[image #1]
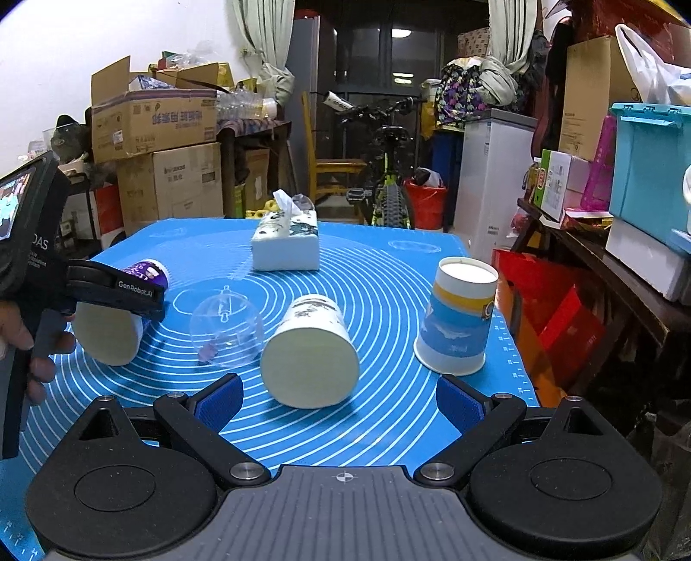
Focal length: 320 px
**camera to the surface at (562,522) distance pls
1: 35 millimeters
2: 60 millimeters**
1: 35 millimeters

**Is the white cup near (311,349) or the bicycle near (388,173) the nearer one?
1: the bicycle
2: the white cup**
2: the white cup

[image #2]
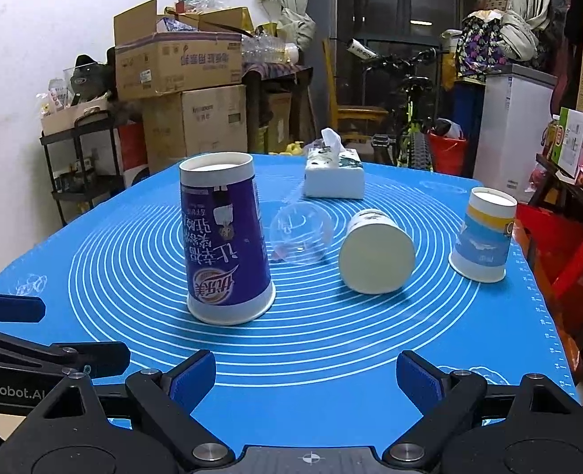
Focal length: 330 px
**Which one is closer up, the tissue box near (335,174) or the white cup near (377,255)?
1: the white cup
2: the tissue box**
1: the white cup

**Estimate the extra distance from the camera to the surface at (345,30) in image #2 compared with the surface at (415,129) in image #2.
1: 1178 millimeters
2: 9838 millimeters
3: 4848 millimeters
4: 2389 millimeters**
1: 1178 millimeters

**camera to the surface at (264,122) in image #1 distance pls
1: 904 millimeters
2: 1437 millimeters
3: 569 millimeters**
2: 1437 millimeters

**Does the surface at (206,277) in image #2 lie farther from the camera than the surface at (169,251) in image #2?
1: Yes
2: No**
2: No

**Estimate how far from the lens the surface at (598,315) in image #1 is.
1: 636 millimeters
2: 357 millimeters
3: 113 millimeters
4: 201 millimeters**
1: 636 millimeters

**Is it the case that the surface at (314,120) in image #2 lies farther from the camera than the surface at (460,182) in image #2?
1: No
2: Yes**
2: Yes

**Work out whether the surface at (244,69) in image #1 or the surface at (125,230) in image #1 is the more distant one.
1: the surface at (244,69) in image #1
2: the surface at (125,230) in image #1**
1: the surface at (244,69) in image #1

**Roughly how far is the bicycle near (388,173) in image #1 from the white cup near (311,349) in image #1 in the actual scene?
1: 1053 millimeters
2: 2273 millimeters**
1: 1053 millimeters

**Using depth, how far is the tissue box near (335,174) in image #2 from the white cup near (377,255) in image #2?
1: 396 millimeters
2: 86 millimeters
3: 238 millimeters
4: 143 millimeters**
3: 238 millimeters

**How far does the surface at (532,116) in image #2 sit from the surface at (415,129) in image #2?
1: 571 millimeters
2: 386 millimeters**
1: 571 millimeters

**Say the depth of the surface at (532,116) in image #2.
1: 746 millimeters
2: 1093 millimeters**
2: 1093 millimeters

